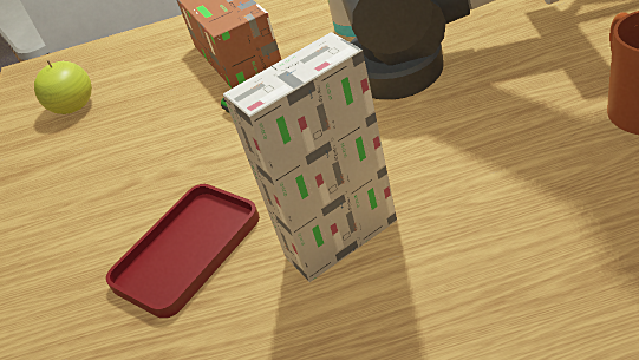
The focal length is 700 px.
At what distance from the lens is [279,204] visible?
0.531m

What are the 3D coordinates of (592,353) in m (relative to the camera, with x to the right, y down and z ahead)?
(0.193, 0.123, 0.491)

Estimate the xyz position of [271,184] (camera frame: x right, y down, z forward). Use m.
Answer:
(-0.036, 0.004, 0.519)

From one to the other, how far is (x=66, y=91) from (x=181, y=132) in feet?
0.506

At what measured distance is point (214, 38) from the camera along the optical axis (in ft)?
2.547

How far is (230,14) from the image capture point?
2.634 feet

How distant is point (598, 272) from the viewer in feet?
1.763

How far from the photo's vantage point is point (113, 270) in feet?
2.082

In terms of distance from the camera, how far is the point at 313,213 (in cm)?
55.1

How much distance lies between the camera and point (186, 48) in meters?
0.916

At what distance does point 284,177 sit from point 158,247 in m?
0.200

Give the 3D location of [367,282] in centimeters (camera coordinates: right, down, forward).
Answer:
(4.0, 8.5, 57.8)

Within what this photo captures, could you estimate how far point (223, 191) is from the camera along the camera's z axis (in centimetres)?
67.7

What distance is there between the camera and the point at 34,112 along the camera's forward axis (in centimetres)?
88.1
